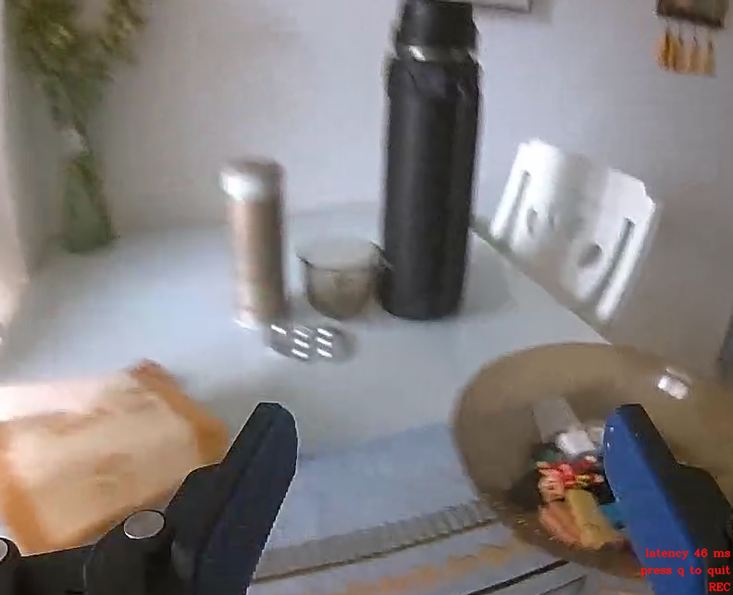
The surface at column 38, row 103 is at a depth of 31.4 in.
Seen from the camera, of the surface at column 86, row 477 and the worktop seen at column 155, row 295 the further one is the worktop seen at column 155, row 295.
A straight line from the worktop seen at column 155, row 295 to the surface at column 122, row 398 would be 13.8 in long.
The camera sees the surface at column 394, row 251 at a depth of 27.6 in.
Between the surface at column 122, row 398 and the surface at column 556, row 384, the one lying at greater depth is the surface at column 556, row 384.
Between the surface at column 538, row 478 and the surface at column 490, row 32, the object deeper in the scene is the surface at column 490, row 32.
